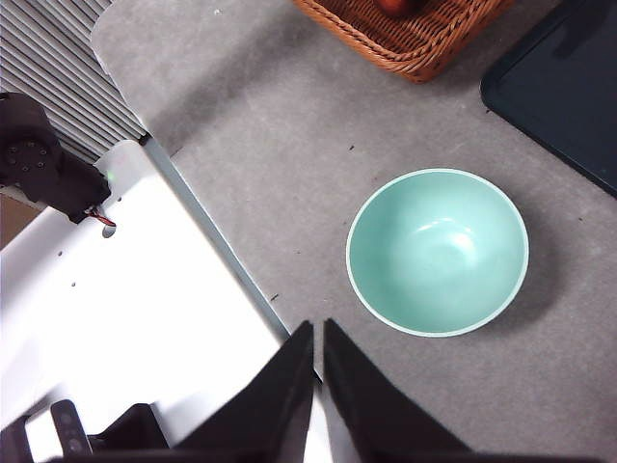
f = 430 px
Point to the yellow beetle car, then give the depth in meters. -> The camera can't see the yellow beetle car from here.
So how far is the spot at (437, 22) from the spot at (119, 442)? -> In the real scene, the spot at (437, 22) and the spot at (119, 442) are separated by 0.475 metres, point to point.
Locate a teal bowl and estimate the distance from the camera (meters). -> (438, 251), 0.344 metres
